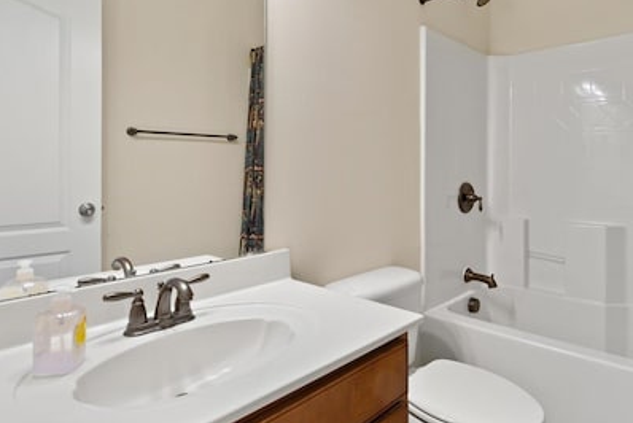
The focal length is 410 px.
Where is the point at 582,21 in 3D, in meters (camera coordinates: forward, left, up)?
(1.93, -1.43, 1.02)

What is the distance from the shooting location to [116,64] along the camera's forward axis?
3.63ft

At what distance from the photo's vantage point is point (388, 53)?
170cm

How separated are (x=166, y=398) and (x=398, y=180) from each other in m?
1.18

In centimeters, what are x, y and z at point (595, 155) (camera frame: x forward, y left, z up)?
(192, -146, 29)

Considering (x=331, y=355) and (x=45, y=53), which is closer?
(x=331, y=355)

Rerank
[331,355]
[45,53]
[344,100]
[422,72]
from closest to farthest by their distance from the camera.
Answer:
[331,355], [45,53], [344,100], [422,72]

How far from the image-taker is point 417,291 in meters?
1.63

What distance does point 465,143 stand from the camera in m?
2.14

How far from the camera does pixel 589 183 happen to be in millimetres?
1954

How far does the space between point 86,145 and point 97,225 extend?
190 mm

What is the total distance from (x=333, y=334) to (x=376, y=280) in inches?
25.8

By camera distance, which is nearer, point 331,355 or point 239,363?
point 331,355

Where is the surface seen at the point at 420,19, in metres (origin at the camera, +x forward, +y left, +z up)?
(1.83, -0.50, 0.90)

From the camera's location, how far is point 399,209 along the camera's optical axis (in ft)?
5.96

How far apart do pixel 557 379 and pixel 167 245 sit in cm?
144

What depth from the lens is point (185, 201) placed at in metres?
1.24

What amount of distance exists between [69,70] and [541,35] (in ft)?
7.23

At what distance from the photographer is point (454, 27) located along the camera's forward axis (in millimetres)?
2027

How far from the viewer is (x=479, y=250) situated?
2.29m

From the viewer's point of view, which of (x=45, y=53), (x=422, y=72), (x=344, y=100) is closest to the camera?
(x=45, y=53)

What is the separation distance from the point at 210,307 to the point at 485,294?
5.41ft

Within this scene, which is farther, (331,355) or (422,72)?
(422,72)
